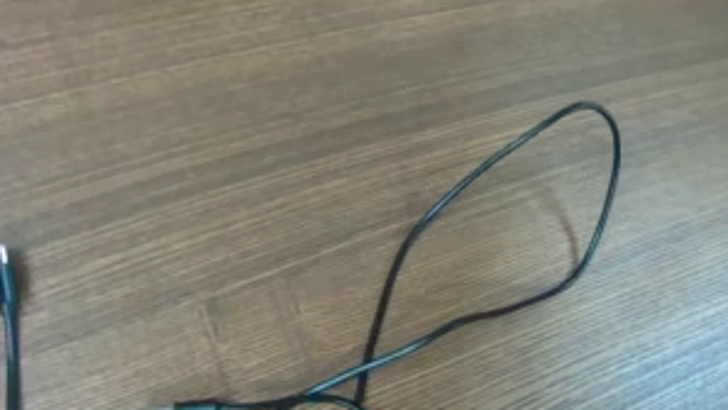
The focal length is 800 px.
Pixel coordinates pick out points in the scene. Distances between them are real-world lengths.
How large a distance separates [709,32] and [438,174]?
0.229m

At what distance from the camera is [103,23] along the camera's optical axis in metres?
0.387

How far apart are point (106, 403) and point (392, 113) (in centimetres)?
18.8

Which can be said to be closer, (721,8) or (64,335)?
(64,335)

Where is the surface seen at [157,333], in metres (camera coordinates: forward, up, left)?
(0.343, -0.053, 0.084)

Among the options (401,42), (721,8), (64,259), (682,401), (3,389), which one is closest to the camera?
(3,389)

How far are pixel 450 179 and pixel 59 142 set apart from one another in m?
0.181

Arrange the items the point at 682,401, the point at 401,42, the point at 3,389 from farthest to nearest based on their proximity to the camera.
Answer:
the point at 401,42, the point at 682,401, the point at 3,389

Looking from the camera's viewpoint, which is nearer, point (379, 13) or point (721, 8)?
point (379, 13)

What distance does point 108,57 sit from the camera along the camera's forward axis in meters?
0.382

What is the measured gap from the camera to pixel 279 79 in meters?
0.400

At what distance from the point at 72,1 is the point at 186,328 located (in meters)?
0.165

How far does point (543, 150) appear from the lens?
1.391 ft

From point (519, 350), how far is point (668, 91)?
0.645 feet

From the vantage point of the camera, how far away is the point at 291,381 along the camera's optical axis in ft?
1.142

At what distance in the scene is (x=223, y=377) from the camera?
0.342 m

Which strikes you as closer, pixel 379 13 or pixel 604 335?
pixel 604 335

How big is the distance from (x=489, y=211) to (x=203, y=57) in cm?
16.0

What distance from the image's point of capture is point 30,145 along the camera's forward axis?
359mm

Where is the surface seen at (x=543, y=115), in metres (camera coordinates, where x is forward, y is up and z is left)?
(0.432, 0.050, -0.101)

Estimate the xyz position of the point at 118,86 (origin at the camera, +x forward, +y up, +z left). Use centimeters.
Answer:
(37.8, 5.4, 11.0)

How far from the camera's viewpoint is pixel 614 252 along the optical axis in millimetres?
412

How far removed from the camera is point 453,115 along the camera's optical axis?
417 millimetres
